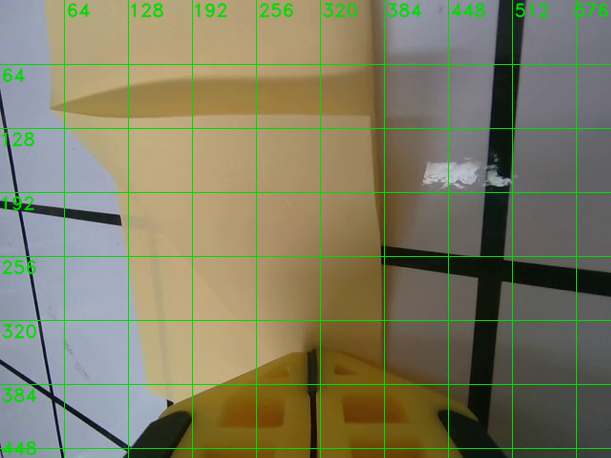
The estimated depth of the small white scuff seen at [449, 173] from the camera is 7 cm.
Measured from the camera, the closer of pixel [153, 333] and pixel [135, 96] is pixel [135, 96].
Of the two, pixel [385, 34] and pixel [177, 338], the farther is pixel [177, 338].
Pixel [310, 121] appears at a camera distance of 8 cm.
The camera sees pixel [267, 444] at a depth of 6 cm.
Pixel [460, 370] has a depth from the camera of 8 cm.
